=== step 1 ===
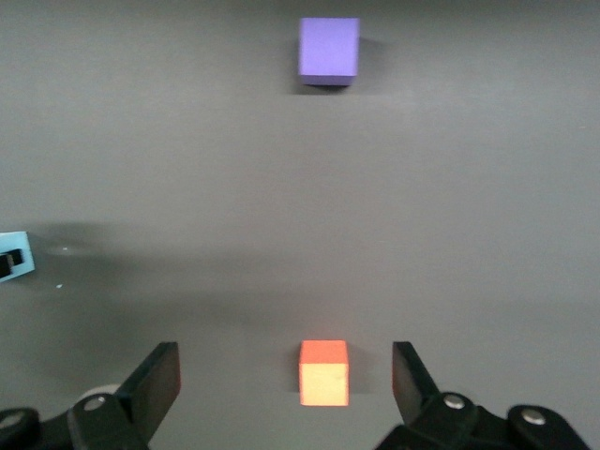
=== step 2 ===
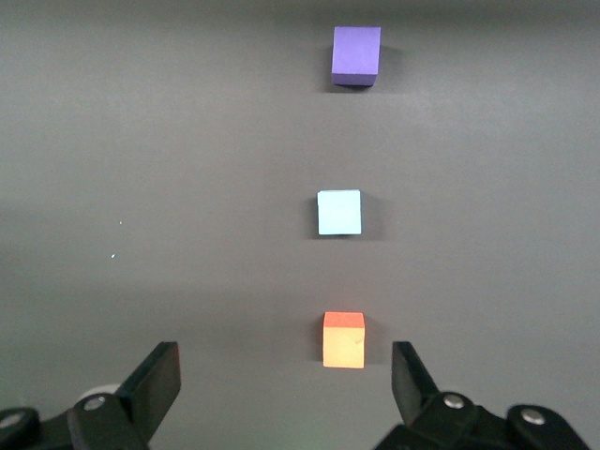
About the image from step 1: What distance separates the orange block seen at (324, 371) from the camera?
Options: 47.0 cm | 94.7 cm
47.0 cm
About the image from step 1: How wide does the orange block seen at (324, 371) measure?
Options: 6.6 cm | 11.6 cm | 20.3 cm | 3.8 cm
6.6 cm
